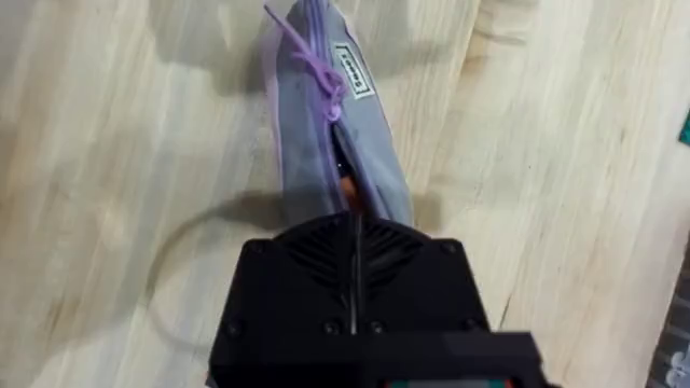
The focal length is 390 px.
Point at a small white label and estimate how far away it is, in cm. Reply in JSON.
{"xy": [362, 89], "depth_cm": 23.8}
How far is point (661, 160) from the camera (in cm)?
32.9
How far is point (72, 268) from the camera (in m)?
0.296
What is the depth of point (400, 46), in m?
0.310
